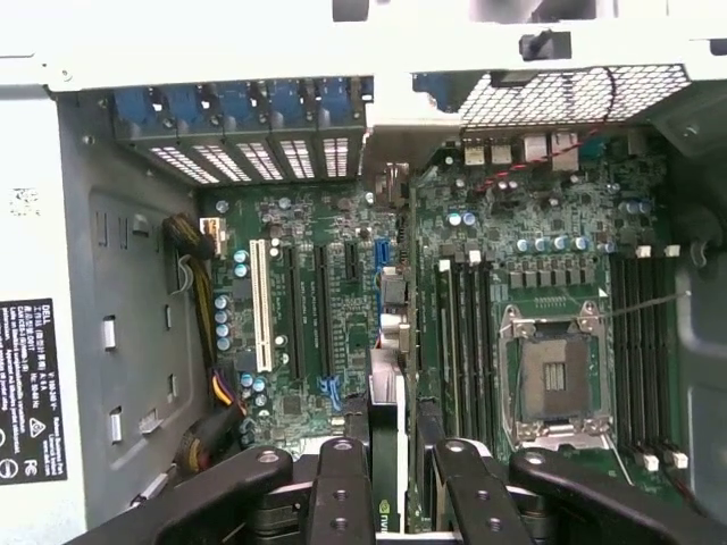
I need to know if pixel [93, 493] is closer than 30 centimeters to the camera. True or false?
true

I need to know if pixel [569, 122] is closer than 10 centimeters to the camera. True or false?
false

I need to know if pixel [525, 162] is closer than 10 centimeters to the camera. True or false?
false

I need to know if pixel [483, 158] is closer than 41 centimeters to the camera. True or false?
true

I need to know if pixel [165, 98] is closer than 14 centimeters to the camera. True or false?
false

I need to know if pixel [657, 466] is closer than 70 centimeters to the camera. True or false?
true

